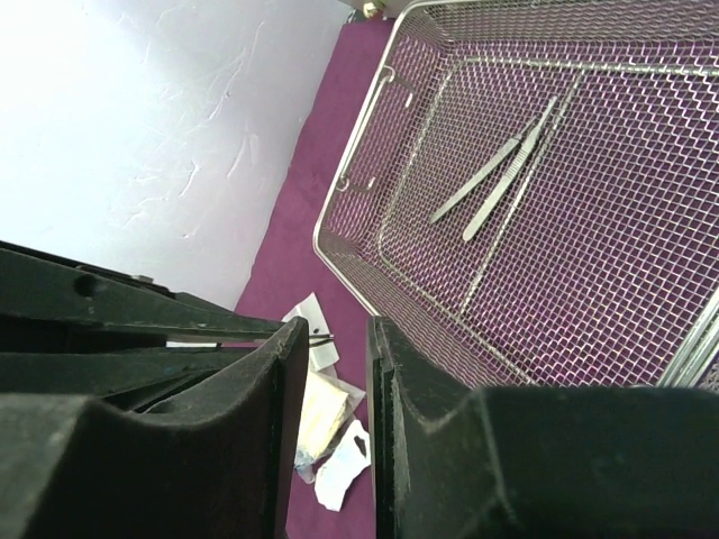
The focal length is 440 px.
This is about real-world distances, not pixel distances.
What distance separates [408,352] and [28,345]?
0.422 ft

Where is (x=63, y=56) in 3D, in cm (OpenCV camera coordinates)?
(-38.8, -28.4, 57.1)

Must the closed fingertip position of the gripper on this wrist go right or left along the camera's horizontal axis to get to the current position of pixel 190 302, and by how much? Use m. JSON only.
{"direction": "left", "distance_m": 0.074}

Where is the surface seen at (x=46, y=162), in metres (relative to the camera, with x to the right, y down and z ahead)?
(-0.442, -0.157, 0.616)

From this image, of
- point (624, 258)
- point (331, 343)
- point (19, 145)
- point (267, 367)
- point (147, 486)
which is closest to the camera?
point (147, 486)

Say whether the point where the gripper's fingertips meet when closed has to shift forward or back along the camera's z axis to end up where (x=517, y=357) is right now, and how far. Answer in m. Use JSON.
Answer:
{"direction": "forward", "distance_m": 0.166}

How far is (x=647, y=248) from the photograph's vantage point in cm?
25.5

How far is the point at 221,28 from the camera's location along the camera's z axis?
0.627 meters

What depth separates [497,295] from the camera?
13.41 inches

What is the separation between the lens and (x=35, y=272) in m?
0.146

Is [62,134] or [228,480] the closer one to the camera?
[228,480]

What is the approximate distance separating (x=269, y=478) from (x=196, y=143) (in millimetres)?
697

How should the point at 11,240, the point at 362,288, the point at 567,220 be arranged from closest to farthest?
the point at 567,220
the point at 362,288
the point at 11,240

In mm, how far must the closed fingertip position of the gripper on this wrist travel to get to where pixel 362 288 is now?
240

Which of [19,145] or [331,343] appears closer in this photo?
[331,343]

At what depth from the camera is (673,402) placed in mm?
34

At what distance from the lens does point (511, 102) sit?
1.172 ft

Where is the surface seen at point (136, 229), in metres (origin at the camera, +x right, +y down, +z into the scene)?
(-0.360, -0.071, 0.707)

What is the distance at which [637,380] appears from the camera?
9.67 inches

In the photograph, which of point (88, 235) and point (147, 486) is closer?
point (147, 486)

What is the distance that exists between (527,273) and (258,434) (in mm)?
288

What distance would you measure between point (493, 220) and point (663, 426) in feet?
1.110

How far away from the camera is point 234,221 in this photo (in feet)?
2.524

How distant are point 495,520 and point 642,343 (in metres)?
0.264

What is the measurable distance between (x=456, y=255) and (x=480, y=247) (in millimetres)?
26

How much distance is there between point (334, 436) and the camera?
17.87 inches

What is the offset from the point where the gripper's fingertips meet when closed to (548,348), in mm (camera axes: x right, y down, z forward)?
(134, 33, 144)
